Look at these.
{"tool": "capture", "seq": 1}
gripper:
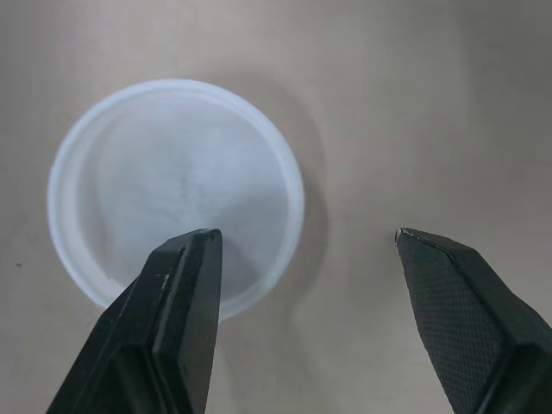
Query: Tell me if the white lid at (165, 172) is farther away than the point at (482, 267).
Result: Yes.
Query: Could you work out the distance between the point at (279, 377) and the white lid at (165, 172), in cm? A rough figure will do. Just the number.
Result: 7
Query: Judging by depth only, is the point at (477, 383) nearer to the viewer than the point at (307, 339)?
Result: Yes.
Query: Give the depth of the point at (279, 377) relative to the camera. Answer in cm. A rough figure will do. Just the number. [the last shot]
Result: 10
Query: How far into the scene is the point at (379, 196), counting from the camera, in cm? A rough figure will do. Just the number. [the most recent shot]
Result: 10
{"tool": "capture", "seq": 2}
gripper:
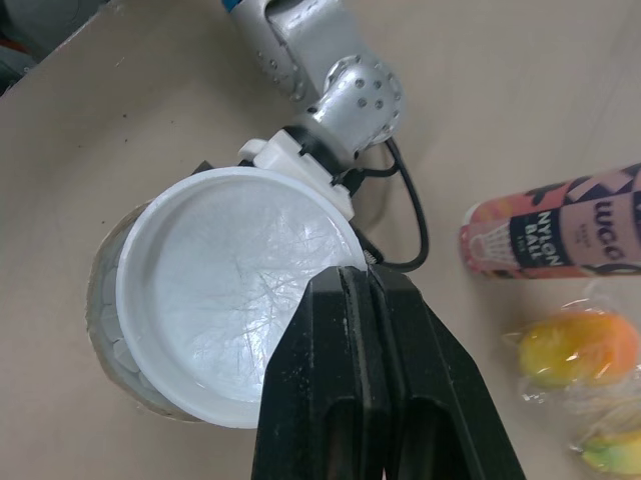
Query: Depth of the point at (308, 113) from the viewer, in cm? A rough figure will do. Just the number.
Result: 22
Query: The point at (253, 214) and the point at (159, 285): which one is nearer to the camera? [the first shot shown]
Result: point at (159, 285)
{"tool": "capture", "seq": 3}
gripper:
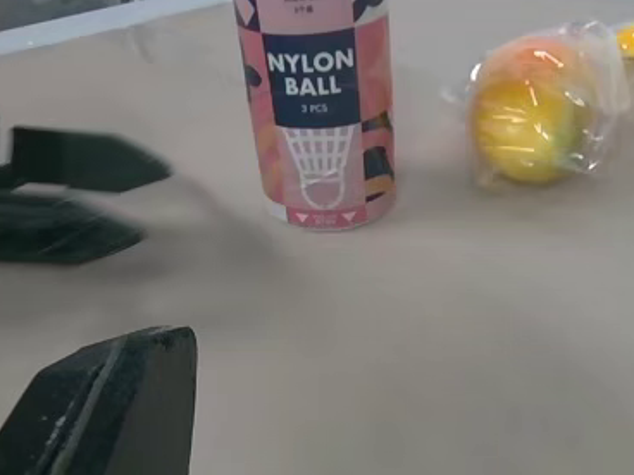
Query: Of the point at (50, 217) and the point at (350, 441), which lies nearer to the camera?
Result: point at (350, 441)
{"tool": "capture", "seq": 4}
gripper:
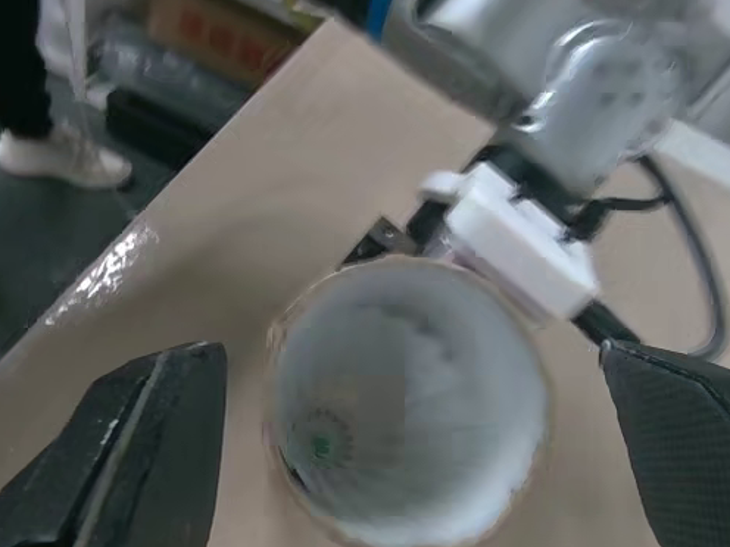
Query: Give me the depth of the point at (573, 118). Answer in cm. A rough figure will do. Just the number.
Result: 21
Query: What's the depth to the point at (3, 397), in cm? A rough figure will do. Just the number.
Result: 22
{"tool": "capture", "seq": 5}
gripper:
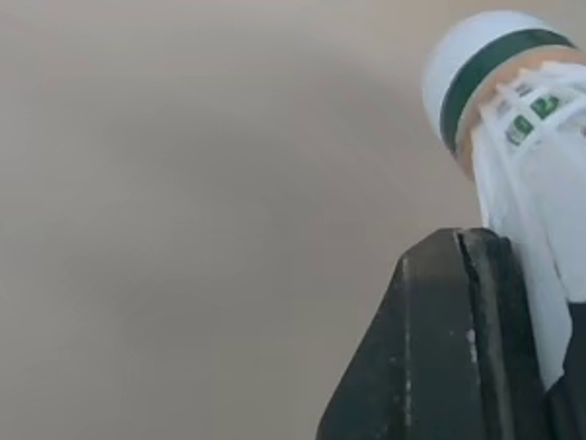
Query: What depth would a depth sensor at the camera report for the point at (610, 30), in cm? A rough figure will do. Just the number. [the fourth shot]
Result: 20
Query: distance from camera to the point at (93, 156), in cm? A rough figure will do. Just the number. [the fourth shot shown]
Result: 105
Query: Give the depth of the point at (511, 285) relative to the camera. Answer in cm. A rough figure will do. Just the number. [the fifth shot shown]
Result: 7
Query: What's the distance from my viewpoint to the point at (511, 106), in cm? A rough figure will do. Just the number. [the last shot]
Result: 10
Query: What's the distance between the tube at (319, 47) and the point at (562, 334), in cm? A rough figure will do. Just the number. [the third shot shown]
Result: 15
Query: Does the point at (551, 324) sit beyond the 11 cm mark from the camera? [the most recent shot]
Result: No.
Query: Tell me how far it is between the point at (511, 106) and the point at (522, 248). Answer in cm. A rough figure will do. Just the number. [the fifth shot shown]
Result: 3
